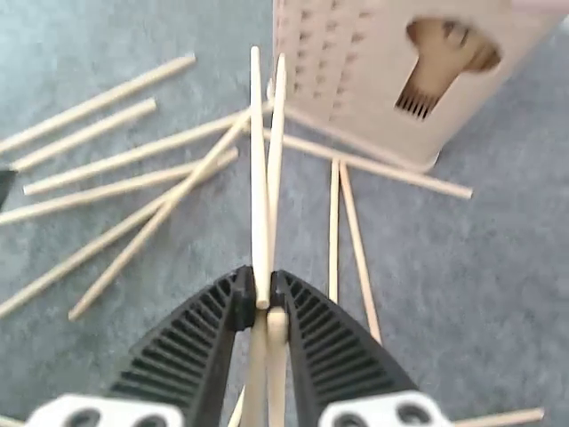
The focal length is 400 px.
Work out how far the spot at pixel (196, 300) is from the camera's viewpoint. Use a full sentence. The spot at pixel (196, 300) appears at a camera distance of 4.2 inches.
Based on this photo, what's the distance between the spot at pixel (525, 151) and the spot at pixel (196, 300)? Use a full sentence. The vector from the spot at pixel (525, 151) to the spot at pixel (196, 300) has a length of 12.2 inches.
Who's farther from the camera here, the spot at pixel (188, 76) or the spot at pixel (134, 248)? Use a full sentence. Ranking the spot at pixel (188, 76) and the spot at pixel (134, 248) by depth, the farther comes out as the spot at pixel (188, 76).
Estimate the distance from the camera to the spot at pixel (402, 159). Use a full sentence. The distance from the camera to the spot at pixel (402, 159) is 11.9 inches.
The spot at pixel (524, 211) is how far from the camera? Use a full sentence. By my estimate, the spot at pixel (524, 211) is 11.9 inches from the camera.
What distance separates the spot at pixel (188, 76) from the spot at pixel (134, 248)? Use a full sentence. A straight line from the spot at pixel (188, 76) to the spot at pixel (134, 248) would be 5.7 inches long.
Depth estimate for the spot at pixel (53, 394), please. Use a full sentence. The spot at pixel (53, 394) is at a depth of 9.5 inches.
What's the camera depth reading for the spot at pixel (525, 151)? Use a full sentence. In camera coordinates, the spot at pixel (525, 151) has a depth of 12.6 inches.
